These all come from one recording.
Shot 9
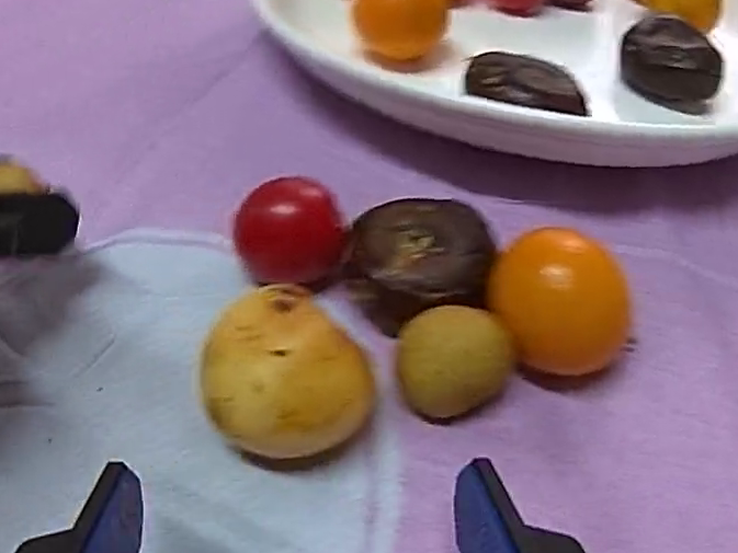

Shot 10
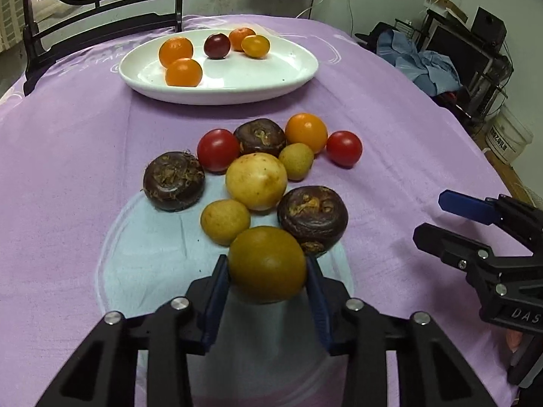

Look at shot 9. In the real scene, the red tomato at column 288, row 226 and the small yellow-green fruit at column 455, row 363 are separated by 58mm, point to point.
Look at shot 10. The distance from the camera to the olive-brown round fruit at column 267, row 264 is 99mm.
